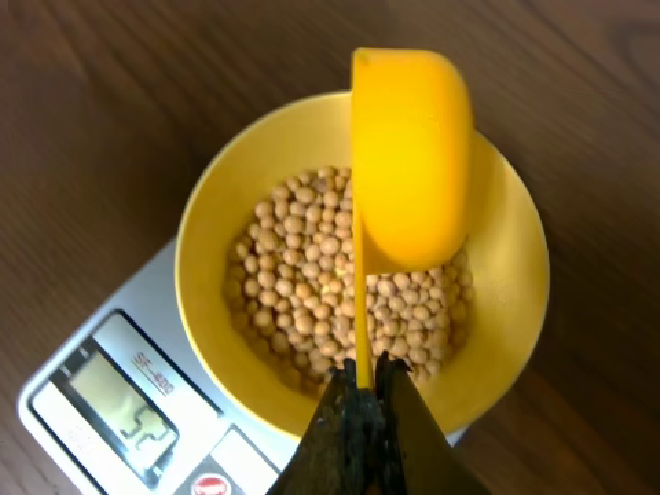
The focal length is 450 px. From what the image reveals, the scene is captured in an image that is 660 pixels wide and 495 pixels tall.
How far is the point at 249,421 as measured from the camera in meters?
0.184

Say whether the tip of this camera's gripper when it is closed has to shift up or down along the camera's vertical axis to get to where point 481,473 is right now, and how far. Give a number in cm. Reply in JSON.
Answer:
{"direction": "down", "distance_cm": 6.7}

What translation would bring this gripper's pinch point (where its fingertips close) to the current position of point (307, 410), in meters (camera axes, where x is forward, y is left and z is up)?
(0.055, 0.013, -0.020)

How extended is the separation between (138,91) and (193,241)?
15.7 centimetres

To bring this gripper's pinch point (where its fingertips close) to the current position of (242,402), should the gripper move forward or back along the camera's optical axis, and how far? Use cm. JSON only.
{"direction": "forward", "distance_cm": 3.5}

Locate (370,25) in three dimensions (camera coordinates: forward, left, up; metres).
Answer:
(0.275, -0.026, 0.138)

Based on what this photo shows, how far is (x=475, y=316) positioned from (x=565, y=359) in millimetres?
78

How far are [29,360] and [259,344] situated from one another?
4.99 inches

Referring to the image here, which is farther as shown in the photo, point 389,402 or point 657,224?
point 657,224

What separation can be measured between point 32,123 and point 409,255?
24.6 cm

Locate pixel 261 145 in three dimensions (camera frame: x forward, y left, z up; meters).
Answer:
(0.163, 0.024, 0.037)

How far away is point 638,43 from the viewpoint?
26.8cm

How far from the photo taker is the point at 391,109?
104 millimetres

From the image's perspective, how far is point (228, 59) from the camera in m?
0.268

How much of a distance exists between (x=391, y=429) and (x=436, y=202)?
0.183 ft

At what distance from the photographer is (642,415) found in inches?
7.91

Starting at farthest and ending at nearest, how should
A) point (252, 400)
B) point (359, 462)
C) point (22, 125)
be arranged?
point (22, 125)
point (252, 400)
point (359, 462)

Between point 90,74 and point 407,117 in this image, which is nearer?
point 407,117

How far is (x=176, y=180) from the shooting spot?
0.244 metres

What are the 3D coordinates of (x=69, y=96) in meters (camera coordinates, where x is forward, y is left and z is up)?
(0.262, 0.148, 0.086)

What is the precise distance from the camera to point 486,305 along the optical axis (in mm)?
163

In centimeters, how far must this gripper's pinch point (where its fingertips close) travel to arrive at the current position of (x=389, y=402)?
2.1

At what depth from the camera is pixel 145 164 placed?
0.811ft

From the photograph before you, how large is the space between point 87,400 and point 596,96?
311 millimetres

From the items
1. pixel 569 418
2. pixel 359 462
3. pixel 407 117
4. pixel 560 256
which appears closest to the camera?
pixel 359 462

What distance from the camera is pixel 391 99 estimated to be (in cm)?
10.4

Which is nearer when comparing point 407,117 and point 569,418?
point 407,117
